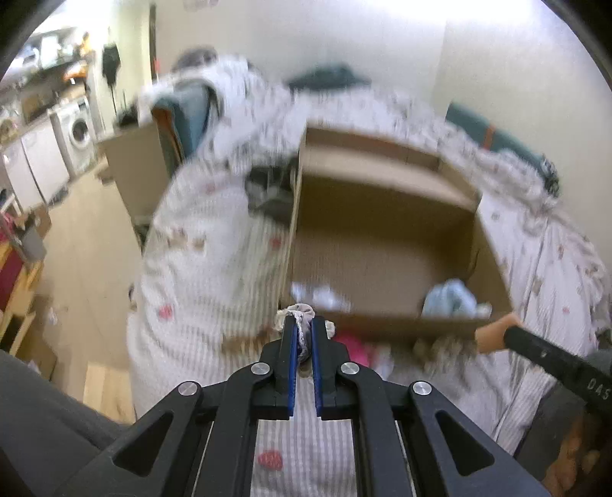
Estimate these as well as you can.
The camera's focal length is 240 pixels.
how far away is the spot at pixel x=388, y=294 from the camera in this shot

31.2cm

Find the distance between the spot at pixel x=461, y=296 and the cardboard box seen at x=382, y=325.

12.1cm

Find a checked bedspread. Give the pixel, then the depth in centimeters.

x=199, y=245, 35.0cm

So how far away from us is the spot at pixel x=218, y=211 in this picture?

39.9cm

